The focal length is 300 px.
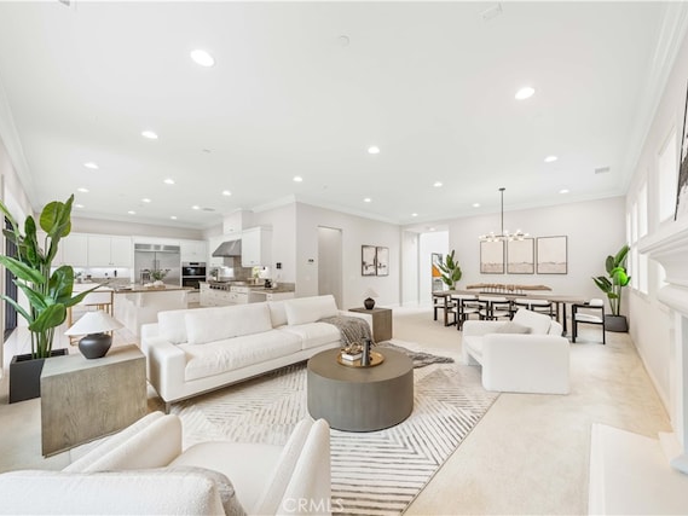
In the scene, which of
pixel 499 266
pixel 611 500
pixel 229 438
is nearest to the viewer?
pixel 611 500

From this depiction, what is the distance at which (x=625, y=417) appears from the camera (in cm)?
239

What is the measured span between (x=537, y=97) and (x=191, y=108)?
344 centimetres

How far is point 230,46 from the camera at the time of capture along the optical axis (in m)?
2.24

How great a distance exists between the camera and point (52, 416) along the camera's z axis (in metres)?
2.19

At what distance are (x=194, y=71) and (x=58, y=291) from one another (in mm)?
2346

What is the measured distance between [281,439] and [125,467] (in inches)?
55.8

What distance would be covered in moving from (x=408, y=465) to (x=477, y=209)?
23.2ft

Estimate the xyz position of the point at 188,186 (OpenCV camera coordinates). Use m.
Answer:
(-3.10, -1.44, 6.14)

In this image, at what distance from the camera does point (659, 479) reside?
1.41 metres

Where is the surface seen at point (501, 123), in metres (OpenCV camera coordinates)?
(1.80, -1.53, 3.26)

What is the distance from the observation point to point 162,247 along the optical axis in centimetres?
1011

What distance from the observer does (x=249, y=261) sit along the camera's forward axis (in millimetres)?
7614

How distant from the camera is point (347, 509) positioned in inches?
63.5

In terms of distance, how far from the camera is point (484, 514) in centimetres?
152

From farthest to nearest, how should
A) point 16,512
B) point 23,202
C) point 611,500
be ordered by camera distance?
point 23,202 > point 611,500 > point 16,512

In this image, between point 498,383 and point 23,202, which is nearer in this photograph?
point 498,383

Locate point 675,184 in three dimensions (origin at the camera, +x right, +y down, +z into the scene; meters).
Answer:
(3.06, -0.68, 2.55)

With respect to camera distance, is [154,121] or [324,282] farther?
[324,282]

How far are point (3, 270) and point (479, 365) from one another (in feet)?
18.9

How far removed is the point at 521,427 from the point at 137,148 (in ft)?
18.0

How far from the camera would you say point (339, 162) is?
4608 millimetres

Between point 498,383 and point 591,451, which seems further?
point 498,383
